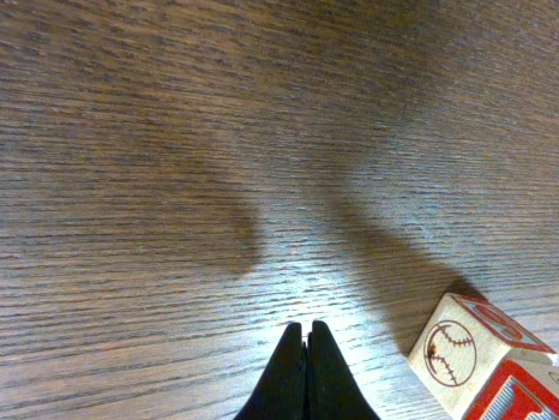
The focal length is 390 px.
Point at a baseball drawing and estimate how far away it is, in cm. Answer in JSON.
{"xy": [449, 347], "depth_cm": 12.9}
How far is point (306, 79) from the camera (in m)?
0.09
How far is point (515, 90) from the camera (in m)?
0.12
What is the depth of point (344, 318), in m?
0.12
